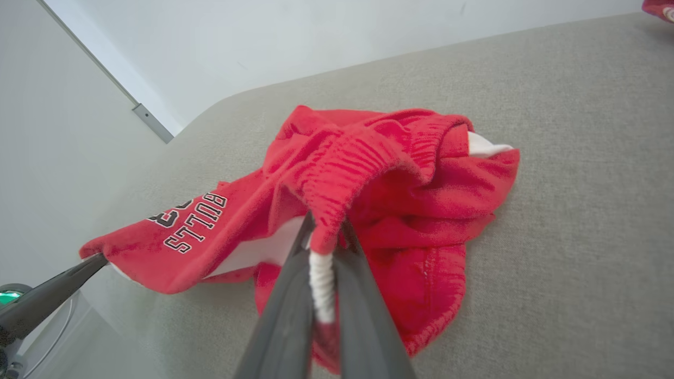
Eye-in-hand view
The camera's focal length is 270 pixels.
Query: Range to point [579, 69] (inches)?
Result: Its depth is about 9.1 inches.
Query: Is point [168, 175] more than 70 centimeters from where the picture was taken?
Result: no
